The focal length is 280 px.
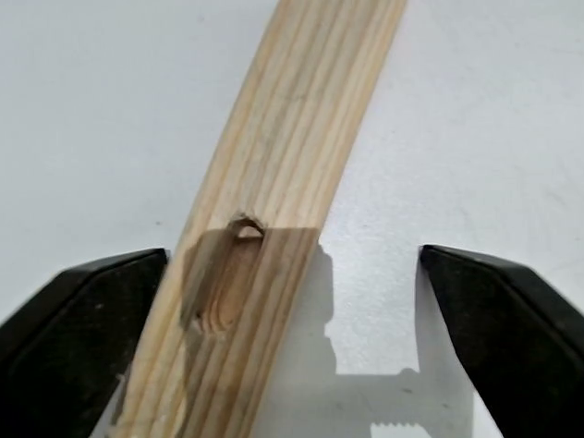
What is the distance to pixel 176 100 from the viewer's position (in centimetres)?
11.1

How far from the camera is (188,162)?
0.107m

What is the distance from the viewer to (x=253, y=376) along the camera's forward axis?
76 millimetres

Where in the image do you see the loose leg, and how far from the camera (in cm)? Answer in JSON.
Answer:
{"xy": [275, 183], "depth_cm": 8.5}

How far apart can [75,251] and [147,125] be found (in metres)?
0.054

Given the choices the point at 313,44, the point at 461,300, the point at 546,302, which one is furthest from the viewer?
the point at 313,44

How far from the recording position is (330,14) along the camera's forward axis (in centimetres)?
9.9

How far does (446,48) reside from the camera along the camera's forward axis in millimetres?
113

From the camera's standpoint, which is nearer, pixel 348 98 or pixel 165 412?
pixel 165 412

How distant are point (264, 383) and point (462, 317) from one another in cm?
5.8

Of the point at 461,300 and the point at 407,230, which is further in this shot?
the point at 407,230

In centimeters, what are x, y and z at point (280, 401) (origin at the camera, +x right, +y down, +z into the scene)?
(-0.4, 6.2, 9.1)

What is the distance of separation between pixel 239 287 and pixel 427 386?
71 millimetres

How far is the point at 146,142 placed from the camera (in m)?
0.108

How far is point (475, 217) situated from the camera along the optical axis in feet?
0.330

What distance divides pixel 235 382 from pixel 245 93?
0.087m

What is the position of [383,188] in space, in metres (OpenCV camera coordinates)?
(0.033, -0.011, 0.103)

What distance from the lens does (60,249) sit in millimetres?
102
